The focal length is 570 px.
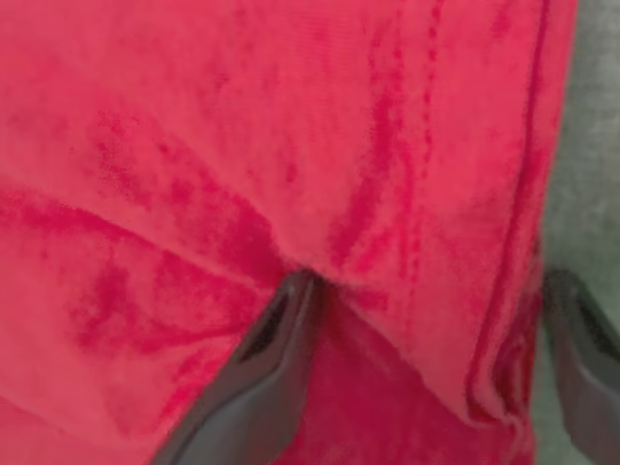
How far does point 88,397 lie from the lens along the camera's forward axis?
12.6 centimetres

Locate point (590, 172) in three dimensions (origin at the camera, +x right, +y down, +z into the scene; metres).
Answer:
(0.042, -0.009, 0.078)

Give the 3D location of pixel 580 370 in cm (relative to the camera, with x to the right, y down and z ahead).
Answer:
(3.8, 1.9, 7.3)

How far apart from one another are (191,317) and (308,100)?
51mm

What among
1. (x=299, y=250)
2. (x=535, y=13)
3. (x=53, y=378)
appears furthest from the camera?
(x=53, y=378)

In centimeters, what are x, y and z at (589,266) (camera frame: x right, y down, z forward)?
(4.3, 0.5, 8.0)

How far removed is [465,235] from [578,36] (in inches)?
1.30

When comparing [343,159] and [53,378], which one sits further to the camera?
[53,378]

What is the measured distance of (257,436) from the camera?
80 mm

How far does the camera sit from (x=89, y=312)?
4.84 inches

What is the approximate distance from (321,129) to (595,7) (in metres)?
0.045

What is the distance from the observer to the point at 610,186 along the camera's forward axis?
7.7 centimetres

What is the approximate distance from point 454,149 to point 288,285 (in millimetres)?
38

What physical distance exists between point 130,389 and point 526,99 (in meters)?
0.095

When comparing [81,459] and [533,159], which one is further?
[81,459]

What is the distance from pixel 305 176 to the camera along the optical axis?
94mm

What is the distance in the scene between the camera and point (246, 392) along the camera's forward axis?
0.267 feet

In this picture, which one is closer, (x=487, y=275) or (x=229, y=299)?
(x=487, y=275)

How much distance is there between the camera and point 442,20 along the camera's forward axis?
0.079 meters

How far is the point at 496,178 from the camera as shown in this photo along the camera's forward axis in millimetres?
78

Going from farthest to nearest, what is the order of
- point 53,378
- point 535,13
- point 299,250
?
point 53,378, point 299,250, point 535,13

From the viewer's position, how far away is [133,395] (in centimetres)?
12.1
